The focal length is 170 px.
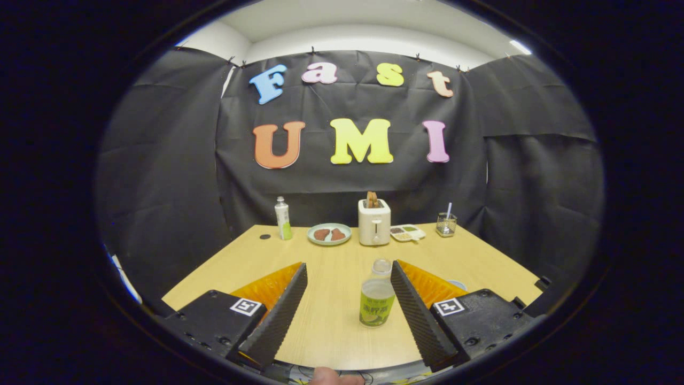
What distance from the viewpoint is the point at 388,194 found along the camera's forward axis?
35.66 inches

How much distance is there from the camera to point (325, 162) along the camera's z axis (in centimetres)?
88.6

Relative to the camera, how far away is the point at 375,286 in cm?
21.9

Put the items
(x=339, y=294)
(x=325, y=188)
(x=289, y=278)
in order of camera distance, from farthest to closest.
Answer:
(x=325, y=188), (x=339, y=294), (x=289, y=278)

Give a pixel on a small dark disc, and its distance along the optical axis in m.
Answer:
(264,236), 0.731 m

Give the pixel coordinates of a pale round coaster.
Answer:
(458, 284)

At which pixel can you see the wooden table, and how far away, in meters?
[332,268], 0.498 meters

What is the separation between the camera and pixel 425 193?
2.992 feet

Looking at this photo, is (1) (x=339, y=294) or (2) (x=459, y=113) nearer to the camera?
(1) (x=339, y=294)

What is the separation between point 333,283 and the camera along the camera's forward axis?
0.41 m

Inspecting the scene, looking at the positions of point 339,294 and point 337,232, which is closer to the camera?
point 339,294

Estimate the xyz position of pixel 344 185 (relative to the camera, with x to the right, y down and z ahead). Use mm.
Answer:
(-14, -62, 897)

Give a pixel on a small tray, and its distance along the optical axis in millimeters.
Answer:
[407,232], 722 millimeters

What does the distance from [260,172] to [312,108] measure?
1.677ft

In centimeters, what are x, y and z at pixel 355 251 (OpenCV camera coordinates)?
(3.3, 24.4, 63.1)

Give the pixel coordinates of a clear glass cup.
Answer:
[445, 224]

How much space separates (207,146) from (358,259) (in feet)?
3.41

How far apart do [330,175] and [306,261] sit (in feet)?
1.72

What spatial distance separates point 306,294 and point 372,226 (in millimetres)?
380

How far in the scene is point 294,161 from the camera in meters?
0.88

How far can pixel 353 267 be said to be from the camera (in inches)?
19.76

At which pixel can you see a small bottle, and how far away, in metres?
[377,303], 0.211 metres

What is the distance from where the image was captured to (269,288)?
0.304 feet
